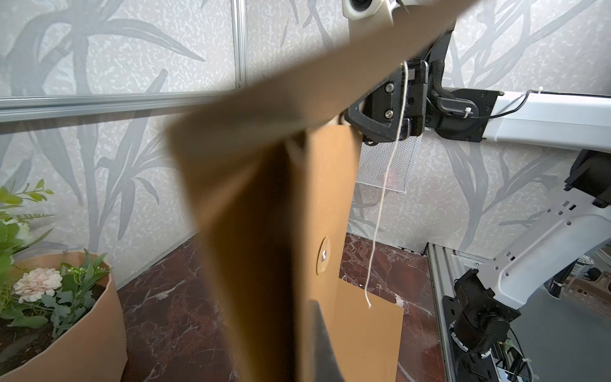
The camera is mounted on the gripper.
Q: Where along the depth axis is pixel (439, 286), counting from the camera? No need to be exact.
A: 23 inches.
Q: Compare the depth of pixel (390, 216) and pixel (119, 110). Which is farther?
A: Pixel (390, 216).
Q: Give me the depth of pixel (506, 221). No need to be exact.
A: 25 inches.
Q: depth check: pixel (423, 172) vs pixel (488, 366), which is farther
A: Pixel (423, 172).
